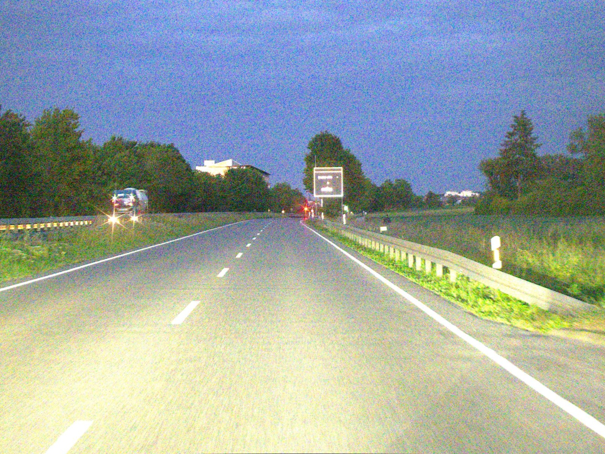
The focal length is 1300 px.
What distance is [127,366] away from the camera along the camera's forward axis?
1221 centimetres

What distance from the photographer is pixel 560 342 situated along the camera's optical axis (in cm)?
1474

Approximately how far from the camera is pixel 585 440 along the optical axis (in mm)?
8538

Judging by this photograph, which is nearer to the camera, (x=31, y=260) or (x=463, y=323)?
(x=463, y=323)

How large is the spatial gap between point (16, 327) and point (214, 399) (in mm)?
6382

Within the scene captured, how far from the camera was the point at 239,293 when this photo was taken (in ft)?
74.1

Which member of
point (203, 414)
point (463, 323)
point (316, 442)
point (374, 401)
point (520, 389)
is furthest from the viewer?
point (463, 323)

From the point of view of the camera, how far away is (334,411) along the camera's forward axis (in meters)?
9.68

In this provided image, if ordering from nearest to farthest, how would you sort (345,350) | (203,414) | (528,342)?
(203,414) → (345,350) → (528,342)

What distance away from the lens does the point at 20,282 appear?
24704mm

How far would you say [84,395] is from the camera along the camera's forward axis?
10.4 m

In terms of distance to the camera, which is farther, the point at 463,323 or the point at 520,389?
the point at 463,323

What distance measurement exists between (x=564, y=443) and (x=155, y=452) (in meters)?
2.63

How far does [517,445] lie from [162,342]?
666 cm

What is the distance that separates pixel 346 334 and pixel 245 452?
732cm

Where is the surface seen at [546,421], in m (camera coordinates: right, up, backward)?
(1.74, -1.38, -9.22)

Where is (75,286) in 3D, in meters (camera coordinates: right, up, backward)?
(-4.23, -1.10, -24.14)

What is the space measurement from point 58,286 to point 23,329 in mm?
8532

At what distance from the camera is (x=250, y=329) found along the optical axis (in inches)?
632

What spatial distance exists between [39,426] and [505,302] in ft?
41.7

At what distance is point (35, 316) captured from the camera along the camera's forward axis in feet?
56.8

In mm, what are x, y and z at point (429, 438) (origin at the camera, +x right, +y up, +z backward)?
(837, -1389, -8564)

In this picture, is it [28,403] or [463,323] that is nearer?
[28,403]
